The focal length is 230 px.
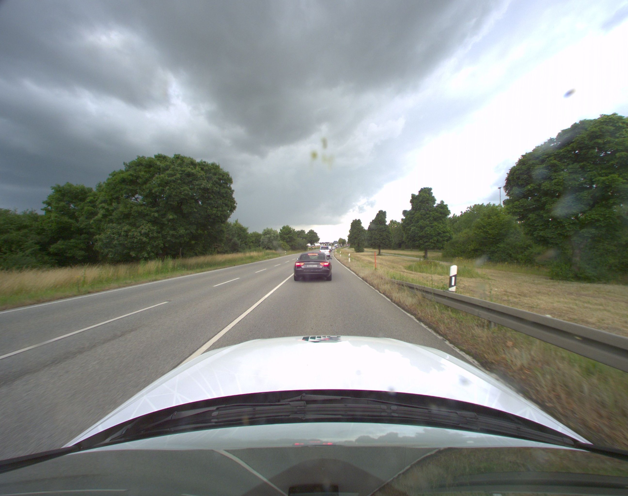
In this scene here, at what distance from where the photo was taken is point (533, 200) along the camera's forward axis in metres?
15.3

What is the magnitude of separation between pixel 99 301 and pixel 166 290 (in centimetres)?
202

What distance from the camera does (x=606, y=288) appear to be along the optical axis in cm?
1296

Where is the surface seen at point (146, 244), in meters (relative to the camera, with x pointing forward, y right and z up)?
(17.85, -13.05, 0.13)

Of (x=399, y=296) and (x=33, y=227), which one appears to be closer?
(x=399, y=296)

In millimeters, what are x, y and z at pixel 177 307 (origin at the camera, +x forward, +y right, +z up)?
(6416, -3837, -1633)

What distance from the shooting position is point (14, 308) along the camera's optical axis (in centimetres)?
650

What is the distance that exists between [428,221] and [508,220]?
11.1m

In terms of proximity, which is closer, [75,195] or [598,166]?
[598,166]

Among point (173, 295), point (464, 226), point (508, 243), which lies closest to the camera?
point (173, 295)

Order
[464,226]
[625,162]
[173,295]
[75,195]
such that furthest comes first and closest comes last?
[464,226] > [75,195] > [625,162] > [173,295]

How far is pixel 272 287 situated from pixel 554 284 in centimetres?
1667

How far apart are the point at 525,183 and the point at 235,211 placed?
2450cm

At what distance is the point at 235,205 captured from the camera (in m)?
24.4

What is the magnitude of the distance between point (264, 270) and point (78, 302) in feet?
35.7

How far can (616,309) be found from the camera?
9.09m

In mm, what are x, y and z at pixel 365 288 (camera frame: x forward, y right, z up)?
(9015, 1789, -1590)

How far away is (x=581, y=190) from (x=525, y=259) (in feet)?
61.2

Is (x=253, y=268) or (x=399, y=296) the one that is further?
(x=253, y=268)

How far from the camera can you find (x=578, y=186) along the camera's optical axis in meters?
13.9

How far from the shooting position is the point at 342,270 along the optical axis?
16479 mm

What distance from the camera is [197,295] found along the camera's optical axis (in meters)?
8.03

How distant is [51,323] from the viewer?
16.7ft
